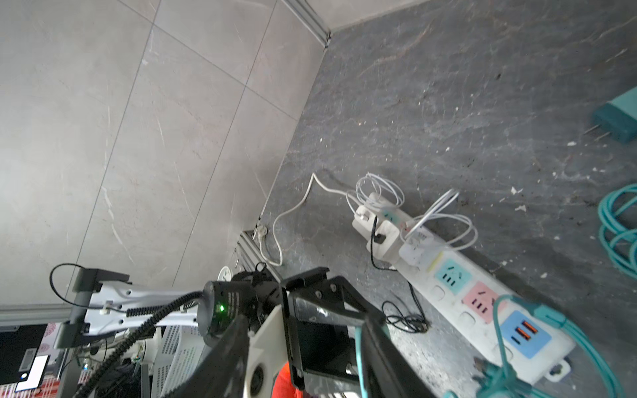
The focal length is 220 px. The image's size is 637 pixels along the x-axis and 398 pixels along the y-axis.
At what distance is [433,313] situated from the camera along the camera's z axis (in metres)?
0.342

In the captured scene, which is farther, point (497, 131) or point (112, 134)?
point (112, 134)

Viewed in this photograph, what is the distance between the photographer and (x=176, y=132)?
0.639 m

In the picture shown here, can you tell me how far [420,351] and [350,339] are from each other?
0.176 metres

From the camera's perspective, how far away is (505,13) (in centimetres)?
36.8

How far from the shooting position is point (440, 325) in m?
0.333

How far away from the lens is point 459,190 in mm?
357

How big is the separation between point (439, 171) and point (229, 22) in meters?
0.657

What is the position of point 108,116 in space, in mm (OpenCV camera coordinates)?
(-481, -190, 547)

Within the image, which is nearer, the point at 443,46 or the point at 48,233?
the point at 443,46

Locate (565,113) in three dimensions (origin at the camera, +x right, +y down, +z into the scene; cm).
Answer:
(33.8, -10.4, 29.0)

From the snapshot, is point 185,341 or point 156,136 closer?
point 156,136

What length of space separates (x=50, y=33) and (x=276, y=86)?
522 millimetres

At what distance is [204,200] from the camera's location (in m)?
0.743

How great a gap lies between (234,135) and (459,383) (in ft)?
2.460

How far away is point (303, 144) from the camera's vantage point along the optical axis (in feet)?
2.303

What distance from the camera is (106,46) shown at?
20.06 inches

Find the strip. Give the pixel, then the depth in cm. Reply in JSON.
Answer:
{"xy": [548, 352], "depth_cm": 23.9}
